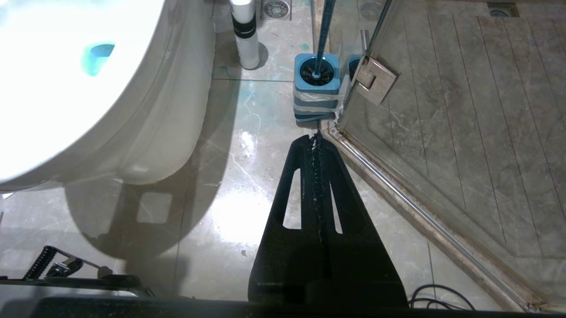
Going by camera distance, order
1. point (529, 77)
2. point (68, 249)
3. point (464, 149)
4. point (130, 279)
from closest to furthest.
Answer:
1. point (529, 77)
2. point (464, 149)
3. point (130, 279)
4. point (68, 249)

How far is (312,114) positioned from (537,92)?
44.9 cm

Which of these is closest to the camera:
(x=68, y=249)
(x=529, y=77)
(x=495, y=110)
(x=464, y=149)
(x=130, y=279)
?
(x=529, y=77)

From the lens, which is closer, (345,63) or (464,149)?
(464,149)

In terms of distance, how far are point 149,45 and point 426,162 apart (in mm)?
521

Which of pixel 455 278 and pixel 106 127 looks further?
pixel 455 278

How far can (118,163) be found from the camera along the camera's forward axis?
1.551 feet

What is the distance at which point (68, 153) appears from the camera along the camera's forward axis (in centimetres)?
34.0

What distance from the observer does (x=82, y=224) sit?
2.233 feet

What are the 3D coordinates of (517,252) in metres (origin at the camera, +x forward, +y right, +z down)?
(0.541, 0.450, 0.175)

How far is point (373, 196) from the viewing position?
0.724m

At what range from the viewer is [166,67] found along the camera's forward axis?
45.8 centimetres

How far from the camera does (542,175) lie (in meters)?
0.400

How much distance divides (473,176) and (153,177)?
26.14 inches

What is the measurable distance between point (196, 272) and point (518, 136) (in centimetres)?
64.8

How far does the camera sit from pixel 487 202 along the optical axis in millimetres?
512

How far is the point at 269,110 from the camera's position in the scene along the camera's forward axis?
795 millimetres

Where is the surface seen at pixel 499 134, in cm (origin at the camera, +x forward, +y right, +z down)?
(40.1, 30.9, -4.0)

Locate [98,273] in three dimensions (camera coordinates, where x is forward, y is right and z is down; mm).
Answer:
(638, -418, 253)

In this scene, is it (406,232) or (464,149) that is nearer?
(464,149)

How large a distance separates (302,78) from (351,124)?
0.505 feet

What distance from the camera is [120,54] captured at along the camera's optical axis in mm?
369

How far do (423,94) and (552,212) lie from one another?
264 millimetres
